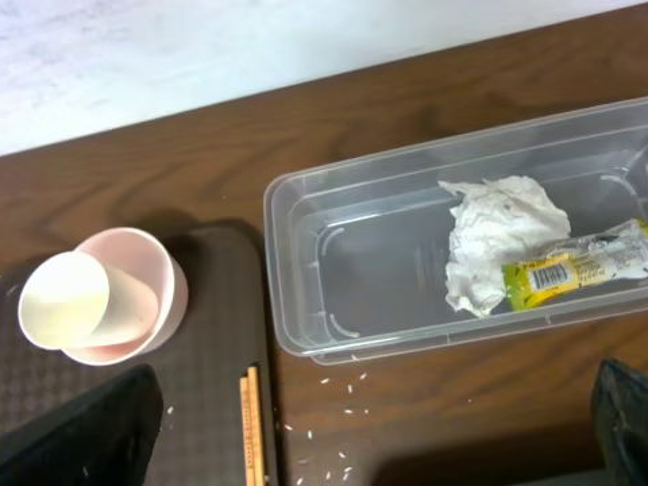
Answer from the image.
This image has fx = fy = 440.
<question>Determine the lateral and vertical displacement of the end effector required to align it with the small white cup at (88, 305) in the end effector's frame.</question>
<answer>0.219 meters to the left, then 0.115 meters down</answer>
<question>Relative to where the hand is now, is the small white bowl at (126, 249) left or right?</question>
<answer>Left</answer>
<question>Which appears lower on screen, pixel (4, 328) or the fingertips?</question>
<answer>The fingertips</answer>
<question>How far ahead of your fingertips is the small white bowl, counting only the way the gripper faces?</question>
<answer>0.287 meters</answer>
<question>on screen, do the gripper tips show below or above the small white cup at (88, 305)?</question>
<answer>Below</answer>
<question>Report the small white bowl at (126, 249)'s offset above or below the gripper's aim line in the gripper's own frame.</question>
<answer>0.102 meters down</answer>
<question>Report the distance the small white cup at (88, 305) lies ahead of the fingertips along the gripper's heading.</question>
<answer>0.213 meters</answer>
